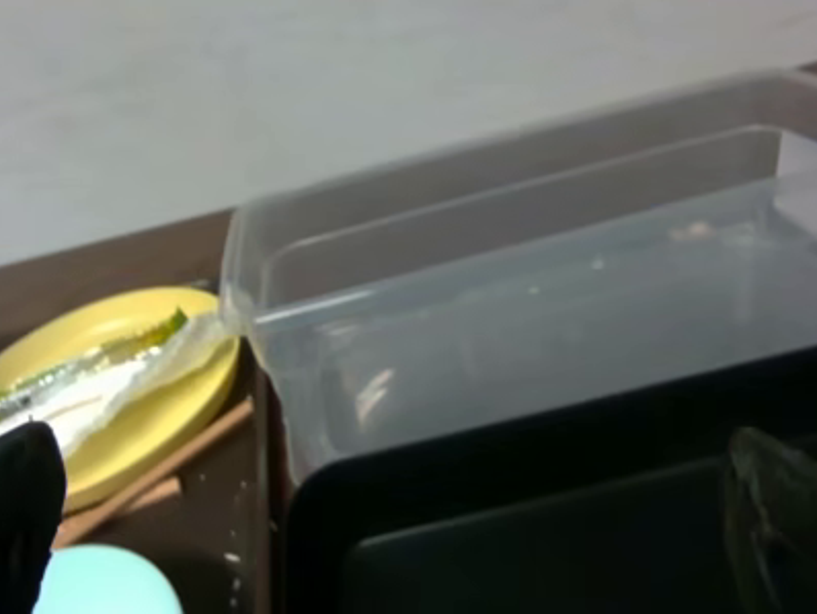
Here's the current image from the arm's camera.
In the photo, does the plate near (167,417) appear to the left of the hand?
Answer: Yes.
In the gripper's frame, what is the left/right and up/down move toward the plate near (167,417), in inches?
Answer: Left 4.8 inches, down 6.8 inches.
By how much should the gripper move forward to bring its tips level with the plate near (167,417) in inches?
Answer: 8.8 inches.
